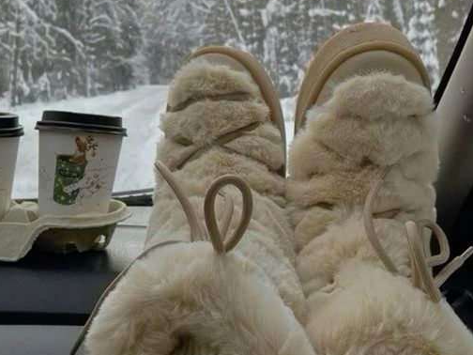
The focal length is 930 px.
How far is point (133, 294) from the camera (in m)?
0.545
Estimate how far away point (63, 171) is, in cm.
79.2
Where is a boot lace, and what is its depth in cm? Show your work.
Pixel: (197, 227)
Edge pixels: (69, 353), (246, 182)
Apparent size = sqrt((246 - 69)^2 + (353 - 182)^2) = 246 px
True size ≈ 15.1 cm
Depth = focal length * true size / apparent size = 930 * 15.1 / 246 = 57.1 cm
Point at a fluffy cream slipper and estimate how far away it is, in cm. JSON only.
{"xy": [209, 265], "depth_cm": 54.9}
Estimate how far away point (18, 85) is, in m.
0.933
